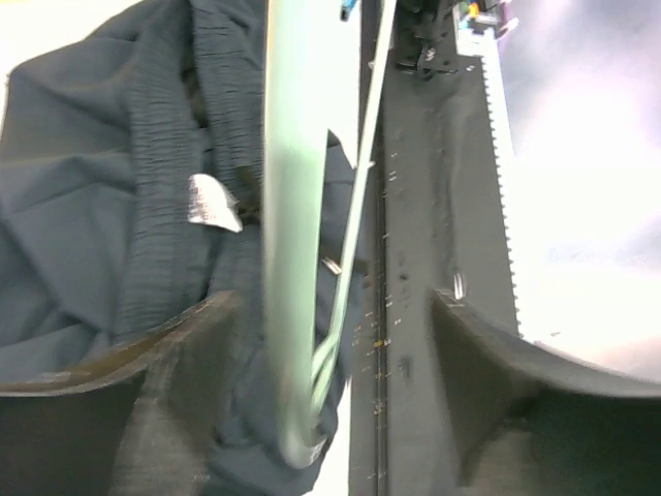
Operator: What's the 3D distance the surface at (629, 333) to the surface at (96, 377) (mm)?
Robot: Close to 412 mm.
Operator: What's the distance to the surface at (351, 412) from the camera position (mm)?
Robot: About 300 mm from the camera.
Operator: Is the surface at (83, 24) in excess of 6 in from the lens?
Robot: yes
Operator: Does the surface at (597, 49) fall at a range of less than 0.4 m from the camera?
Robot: no
